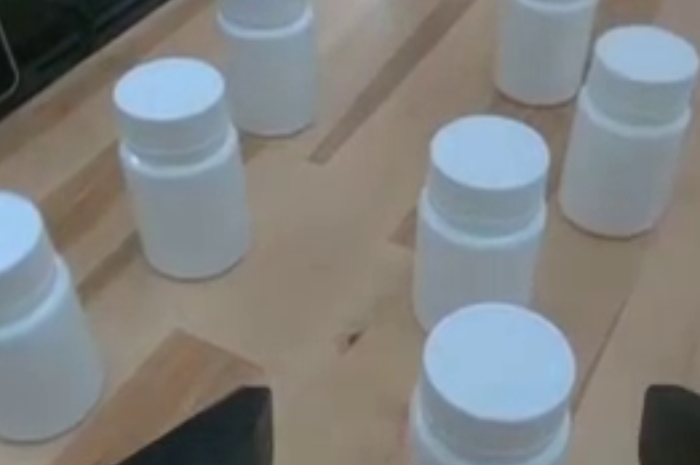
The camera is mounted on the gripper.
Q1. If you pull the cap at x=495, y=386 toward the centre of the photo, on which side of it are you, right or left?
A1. left

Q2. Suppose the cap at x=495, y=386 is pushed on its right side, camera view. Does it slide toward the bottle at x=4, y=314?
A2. yes

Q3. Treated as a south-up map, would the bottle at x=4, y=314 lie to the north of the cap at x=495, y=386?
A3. no

